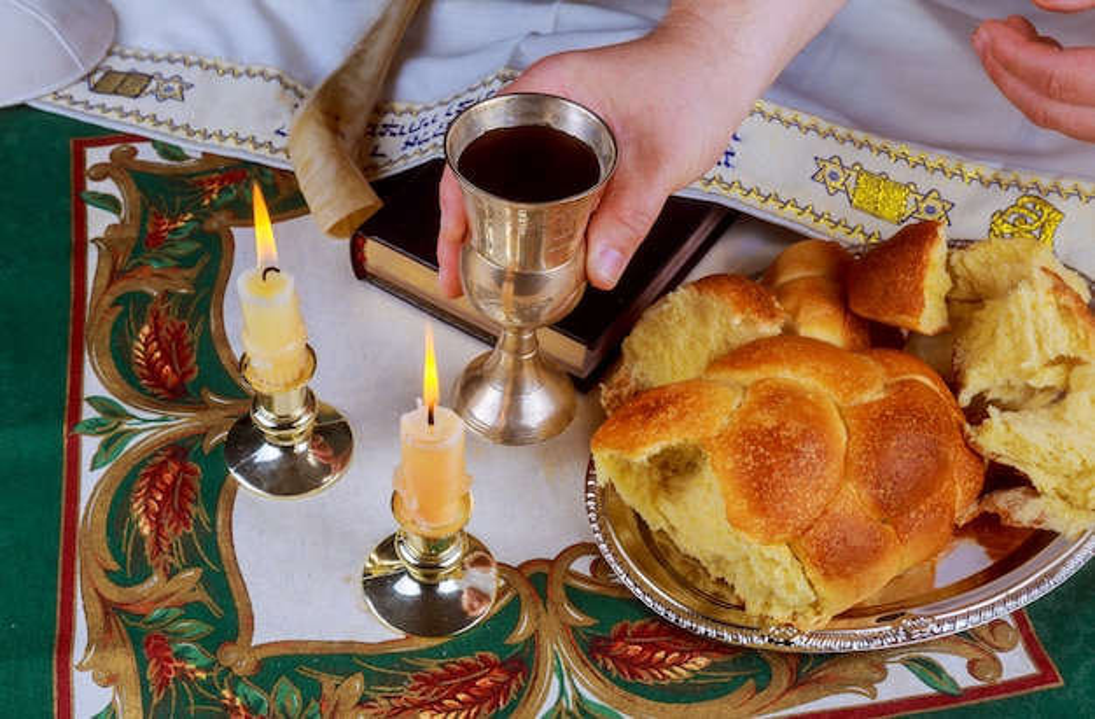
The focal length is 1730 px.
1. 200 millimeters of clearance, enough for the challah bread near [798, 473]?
Yes.
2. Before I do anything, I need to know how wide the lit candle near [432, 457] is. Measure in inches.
0.9 inches.
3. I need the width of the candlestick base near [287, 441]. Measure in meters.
0.058 meters.
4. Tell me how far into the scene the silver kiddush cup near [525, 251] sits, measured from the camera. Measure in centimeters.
70.5 centimeters.
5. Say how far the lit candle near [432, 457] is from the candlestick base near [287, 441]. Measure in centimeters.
14.3 centimeters.
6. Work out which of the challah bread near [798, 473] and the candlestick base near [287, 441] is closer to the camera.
The challah bread.
